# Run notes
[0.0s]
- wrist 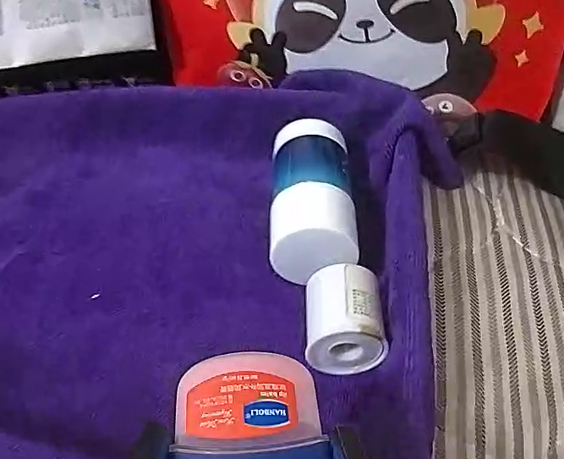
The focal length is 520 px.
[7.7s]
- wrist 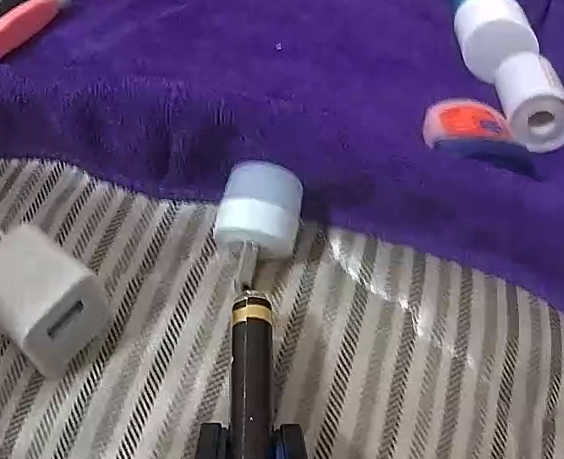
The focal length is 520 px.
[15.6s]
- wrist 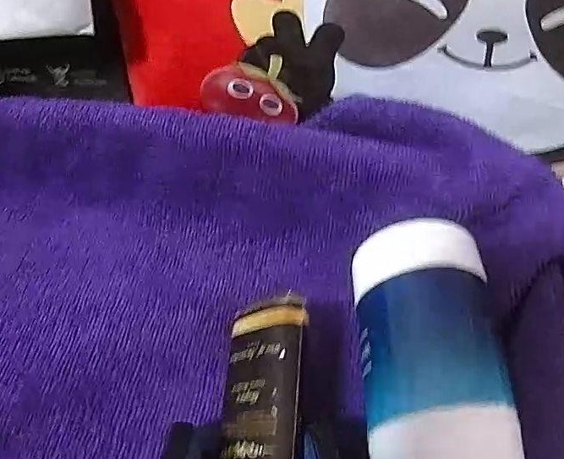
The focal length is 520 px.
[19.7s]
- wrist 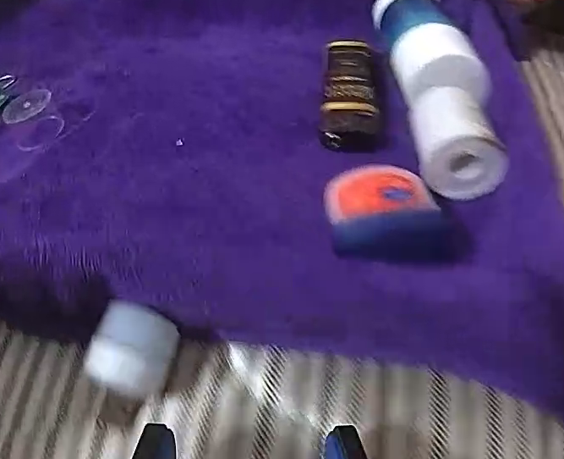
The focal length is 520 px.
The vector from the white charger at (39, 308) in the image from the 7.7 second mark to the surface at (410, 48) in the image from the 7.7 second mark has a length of 19cm.
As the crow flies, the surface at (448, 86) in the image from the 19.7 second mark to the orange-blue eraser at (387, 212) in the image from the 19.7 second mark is 7cm.
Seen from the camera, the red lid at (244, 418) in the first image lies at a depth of 11cm.
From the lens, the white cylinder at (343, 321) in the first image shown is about 17cm away.
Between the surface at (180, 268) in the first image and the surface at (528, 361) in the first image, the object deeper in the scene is the surface at (180, 268) in the first image.
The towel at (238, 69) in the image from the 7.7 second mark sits 21cm from the camera.
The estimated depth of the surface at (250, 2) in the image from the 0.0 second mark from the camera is 26cm.
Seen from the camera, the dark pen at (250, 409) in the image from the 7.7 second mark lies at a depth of 11cm.
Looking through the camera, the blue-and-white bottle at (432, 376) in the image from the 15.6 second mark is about 10cm away.
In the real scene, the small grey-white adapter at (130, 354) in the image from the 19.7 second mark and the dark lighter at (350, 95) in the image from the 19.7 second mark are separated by 14cm, point to point.
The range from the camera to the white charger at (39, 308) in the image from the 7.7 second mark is 11cm.
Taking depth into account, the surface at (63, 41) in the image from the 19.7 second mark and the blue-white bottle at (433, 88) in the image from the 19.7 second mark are 22cm apart.
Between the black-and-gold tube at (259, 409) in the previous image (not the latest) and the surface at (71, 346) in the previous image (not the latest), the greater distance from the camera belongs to the surface at (71, 346) in the previous image (not the latest).
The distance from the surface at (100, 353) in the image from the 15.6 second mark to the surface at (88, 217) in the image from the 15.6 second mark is 5cm.
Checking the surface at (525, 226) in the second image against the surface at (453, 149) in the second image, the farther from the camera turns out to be the surface at (453, 149) in the second image.
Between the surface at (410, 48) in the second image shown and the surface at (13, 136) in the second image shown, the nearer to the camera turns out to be the surface at (13, 136) in the second image shown.
